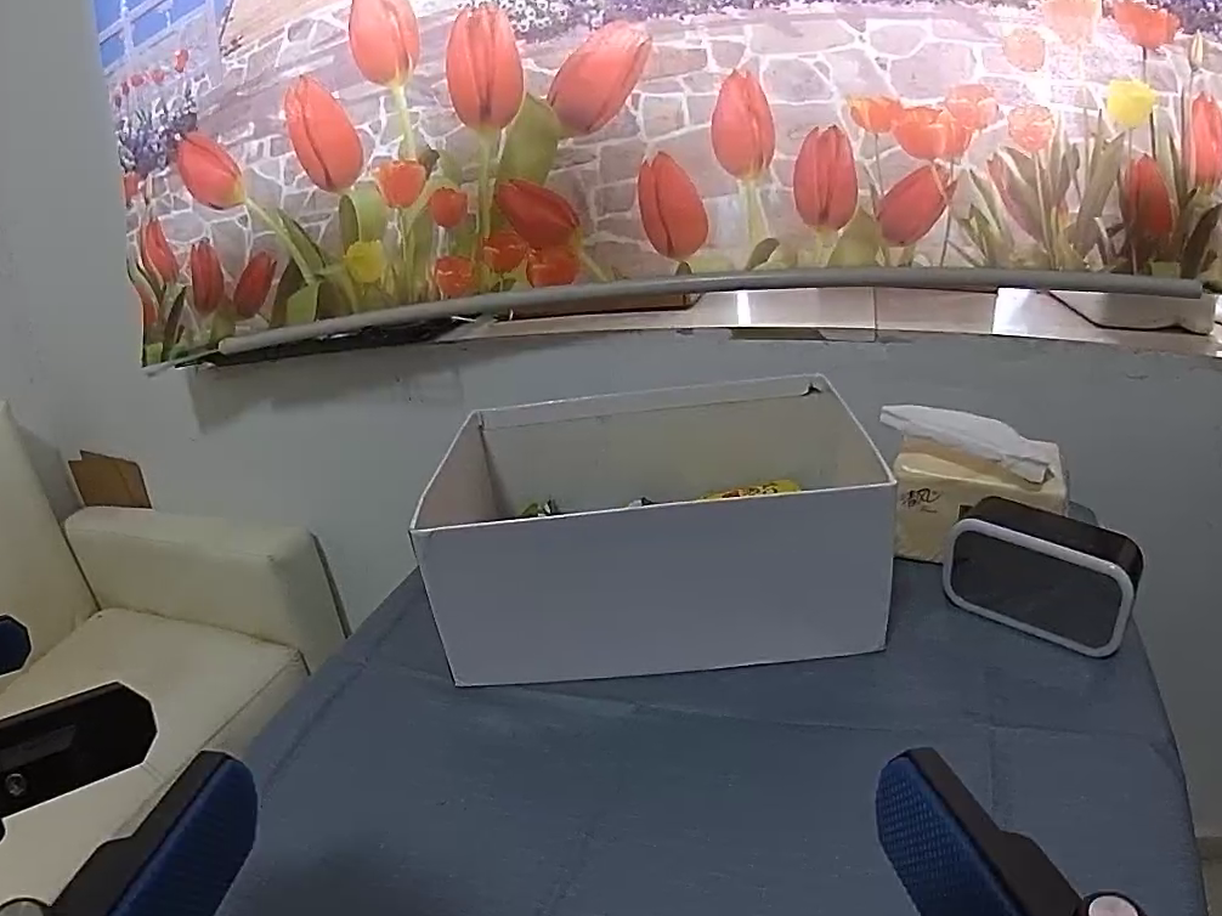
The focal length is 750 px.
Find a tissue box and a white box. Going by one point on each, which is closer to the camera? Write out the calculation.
Tissue box: at (940, 484), depth ≈ 48.2 cm
White box: at (604, 587), depth ≈ 43.8 cm
Comparison: 43.8 < 48.2
Closer: white box
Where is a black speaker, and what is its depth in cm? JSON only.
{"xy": [1056, 576], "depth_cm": 39.7}
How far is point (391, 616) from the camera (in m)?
0.577
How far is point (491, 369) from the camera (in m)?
0.813
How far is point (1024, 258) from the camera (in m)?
0.552
